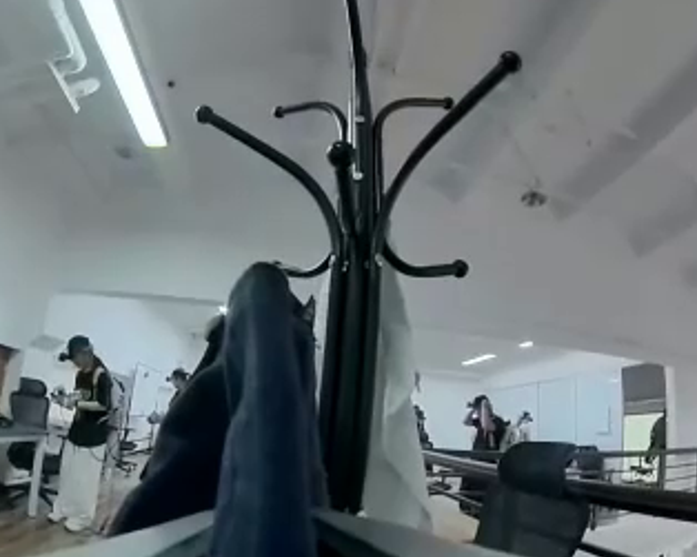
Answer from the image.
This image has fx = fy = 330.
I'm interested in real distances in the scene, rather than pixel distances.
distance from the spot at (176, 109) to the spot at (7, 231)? 6.1 feet
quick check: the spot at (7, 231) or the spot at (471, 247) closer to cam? The spot at (7, 231)
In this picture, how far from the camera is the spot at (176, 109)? 8.1 feet
